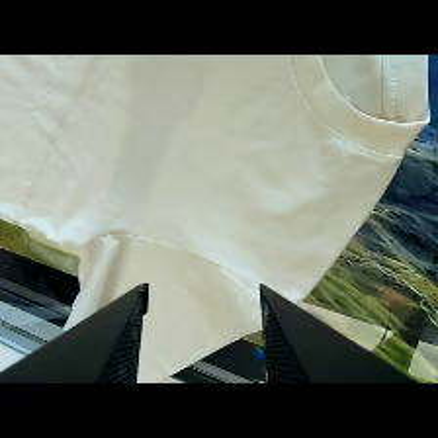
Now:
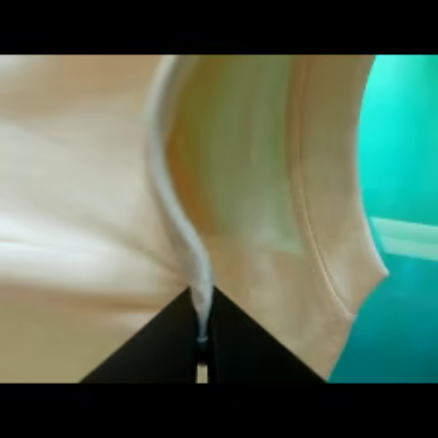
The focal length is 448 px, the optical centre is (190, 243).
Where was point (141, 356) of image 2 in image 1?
on the gripper
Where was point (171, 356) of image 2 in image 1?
on the gripper
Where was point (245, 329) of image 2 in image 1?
on the gripper
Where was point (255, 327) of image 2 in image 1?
on the gripper
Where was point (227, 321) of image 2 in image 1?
on the gripper
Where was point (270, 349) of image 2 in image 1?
on the gripper
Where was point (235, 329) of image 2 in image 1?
on the gripper
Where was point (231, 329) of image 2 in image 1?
on the gripper
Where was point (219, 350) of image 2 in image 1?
on the gripper
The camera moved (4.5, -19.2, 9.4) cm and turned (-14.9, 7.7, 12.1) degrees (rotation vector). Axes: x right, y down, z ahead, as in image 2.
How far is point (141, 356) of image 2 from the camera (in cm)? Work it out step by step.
Same point in image 1: it moves with the camera, so can't triangulate
Depth by eye ~ 10.8 cm
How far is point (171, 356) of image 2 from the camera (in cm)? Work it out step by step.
Same point in image 1: it moves with the camera, so can't triangulate
Depth by eye ~ 10.9 cm
